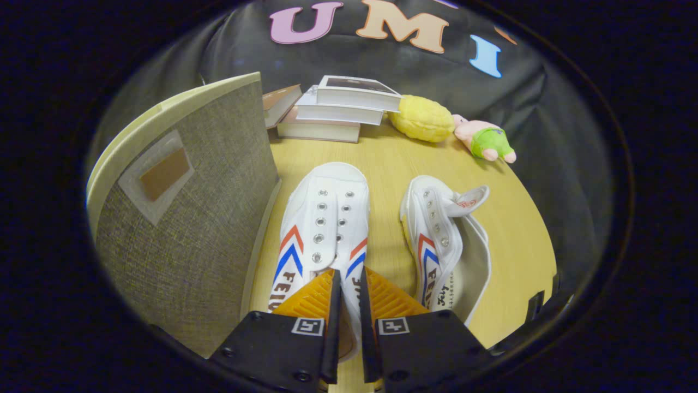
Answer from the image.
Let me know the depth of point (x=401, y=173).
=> Approximately 288 mm.
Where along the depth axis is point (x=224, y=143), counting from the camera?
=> Approximately 95 mm.
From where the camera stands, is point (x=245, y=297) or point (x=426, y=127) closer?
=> Point (x=245, y=297).
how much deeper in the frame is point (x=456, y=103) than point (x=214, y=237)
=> Approximately 457 mm.
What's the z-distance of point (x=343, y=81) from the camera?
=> Approximately 327 mm.
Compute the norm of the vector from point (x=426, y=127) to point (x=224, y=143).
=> Approximately 361 mm.
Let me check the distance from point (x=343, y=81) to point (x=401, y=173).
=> Approximately 296 mm.
